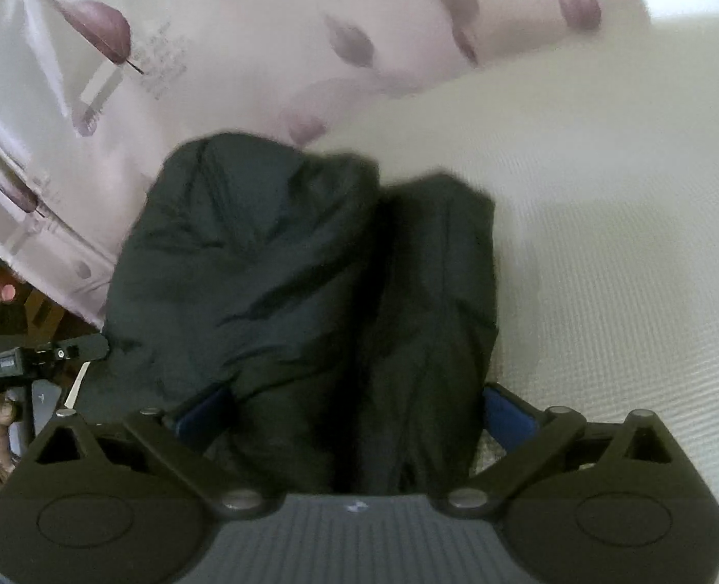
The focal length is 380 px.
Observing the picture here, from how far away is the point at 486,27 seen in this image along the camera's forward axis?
36.8 centimetres

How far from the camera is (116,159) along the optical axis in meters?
0.636

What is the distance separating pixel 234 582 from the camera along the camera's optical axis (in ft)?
0.127

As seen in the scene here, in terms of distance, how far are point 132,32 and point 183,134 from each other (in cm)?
22.2

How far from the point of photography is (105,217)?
28.20 inches

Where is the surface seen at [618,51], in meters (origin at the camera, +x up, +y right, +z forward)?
(0.262, 0.279, 0.282)

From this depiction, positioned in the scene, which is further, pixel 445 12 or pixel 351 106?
pixel 351 106

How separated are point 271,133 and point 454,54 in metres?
0.302

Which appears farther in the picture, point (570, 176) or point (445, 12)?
point (445, 12)

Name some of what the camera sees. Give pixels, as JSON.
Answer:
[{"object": "garment", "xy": [283, 271]}]

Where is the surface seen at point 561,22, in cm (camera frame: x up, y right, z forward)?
(33.7, 25.1, 34.0)

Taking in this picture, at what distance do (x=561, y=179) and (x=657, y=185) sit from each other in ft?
0.225

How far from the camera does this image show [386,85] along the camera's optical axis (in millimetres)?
475

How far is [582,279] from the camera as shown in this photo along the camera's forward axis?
6.97 inches

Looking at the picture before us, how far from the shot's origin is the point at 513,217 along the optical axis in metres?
0.229

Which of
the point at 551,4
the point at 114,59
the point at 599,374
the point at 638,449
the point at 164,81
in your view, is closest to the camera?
the point at 638,449

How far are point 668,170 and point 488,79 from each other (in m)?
0.267

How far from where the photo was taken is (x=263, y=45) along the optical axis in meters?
0.441
